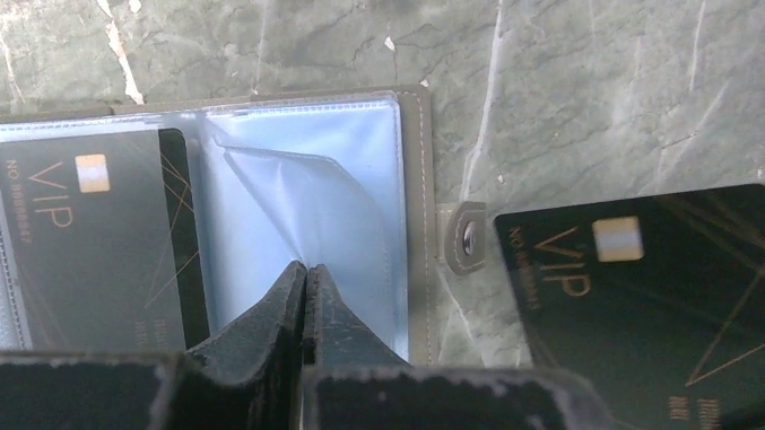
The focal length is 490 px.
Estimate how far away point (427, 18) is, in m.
0.162
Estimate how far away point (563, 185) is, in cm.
17.8
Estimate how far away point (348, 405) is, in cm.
3.2
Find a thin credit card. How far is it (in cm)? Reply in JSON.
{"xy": [644, 274], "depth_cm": 11.2}
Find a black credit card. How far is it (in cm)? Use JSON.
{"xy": [98, 227], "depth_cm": 14.8}
